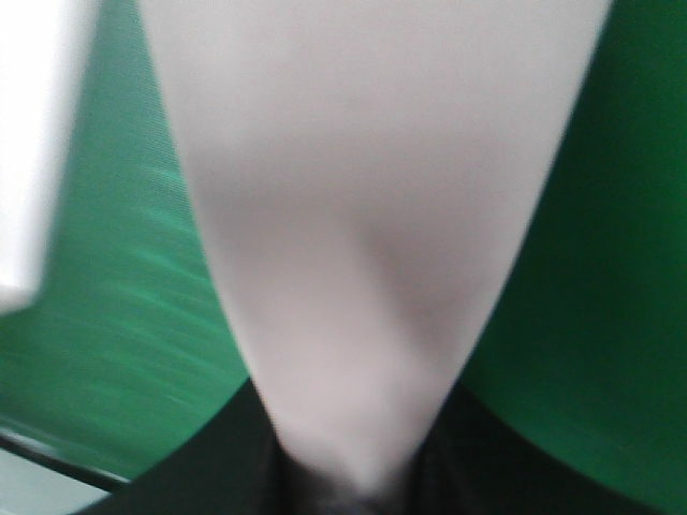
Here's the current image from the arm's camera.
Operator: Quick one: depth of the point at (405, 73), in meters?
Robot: 0.075 m from the camera.
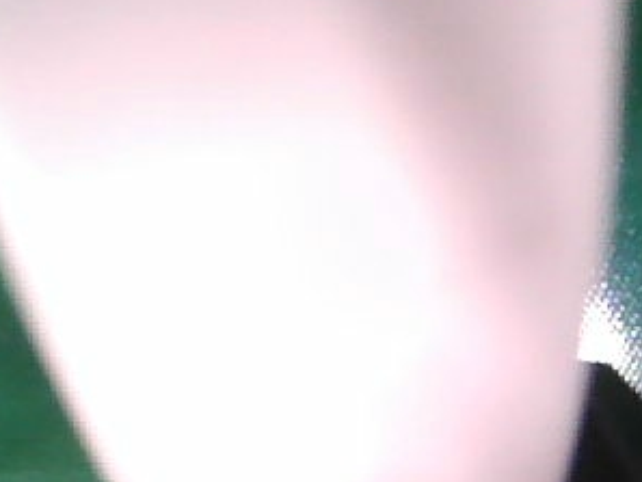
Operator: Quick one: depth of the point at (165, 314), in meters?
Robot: 0.078 m from the camera.
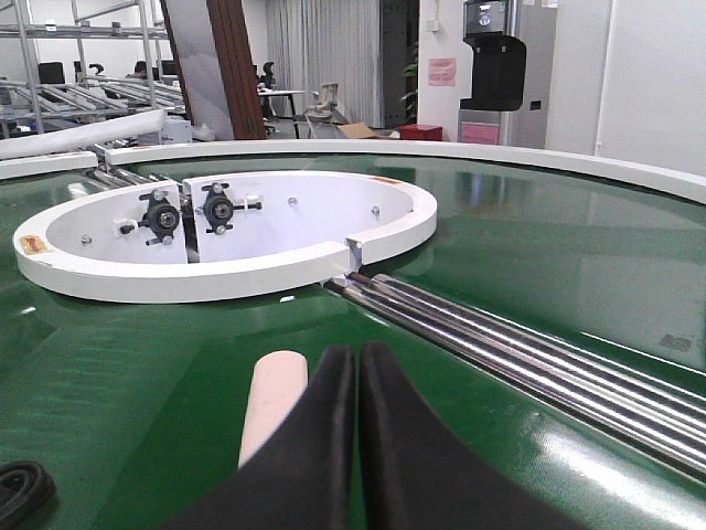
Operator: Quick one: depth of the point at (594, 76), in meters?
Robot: 3.331 m from the camera.
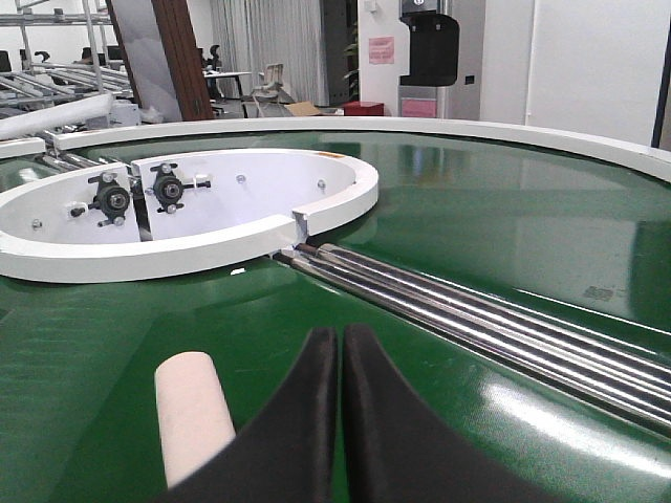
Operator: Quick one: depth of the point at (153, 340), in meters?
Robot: 0.485 m from the camera.
